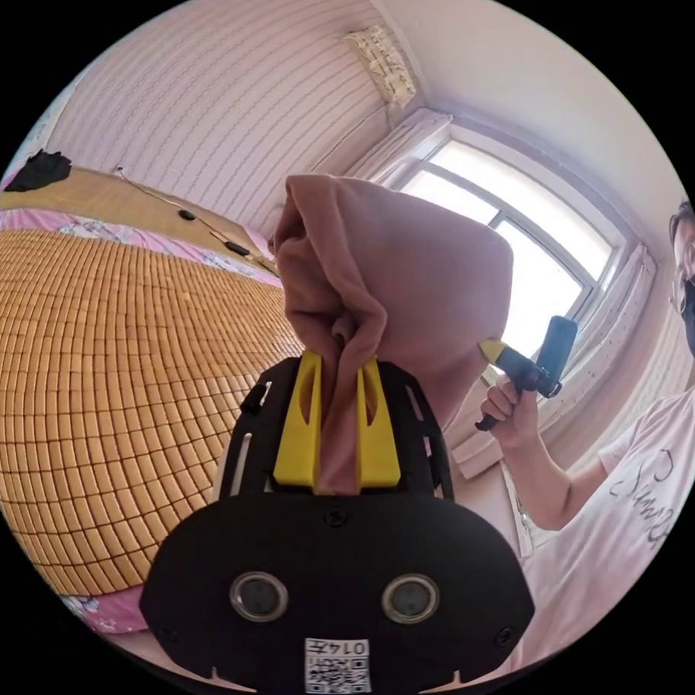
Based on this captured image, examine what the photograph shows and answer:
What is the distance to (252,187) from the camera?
1.334m

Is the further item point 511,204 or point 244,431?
point 511,204

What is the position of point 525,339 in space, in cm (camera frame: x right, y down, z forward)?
(134.7, -6.1, 128.2)

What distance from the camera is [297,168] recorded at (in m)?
1.421

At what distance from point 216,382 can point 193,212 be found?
1299 millimetres

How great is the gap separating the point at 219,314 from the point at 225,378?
231 millimetres

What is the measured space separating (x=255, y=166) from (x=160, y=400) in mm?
1823

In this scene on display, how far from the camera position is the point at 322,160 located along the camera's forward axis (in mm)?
1451

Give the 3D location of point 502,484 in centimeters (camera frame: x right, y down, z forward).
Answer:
(85.5, 74.9, 84.6)

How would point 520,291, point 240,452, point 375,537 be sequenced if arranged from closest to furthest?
point 375,537, point 240,452, point 520,291

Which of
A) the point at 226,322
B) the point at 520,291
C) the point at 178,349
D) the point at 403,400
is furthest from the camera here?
the point at 520,291

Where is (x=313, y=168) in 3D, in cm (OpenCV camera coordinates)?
(-29.4, -158.6, 148.5)

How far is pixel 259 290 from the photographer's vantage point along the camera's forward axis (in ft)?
2.675

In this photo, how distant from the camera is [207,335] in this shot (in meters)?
0.442

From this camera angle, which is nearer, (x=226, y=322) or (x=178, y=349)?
(x=178, y=349)

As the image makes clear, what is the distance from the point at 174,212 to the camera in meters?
0.779

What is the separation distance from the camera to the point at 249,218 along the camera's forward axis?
1.528 meters

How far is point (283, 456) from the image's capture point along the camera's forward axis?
6.5 cm

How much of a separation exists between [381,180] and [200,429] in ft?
6.992

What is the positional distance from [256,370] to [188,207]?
1336 mm

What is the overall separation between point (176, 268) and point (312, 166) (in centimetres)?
168.0

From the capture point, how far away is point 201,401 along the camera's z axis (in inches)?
12.10

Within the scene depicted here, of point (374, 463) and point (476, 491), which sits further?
point (476, 491)
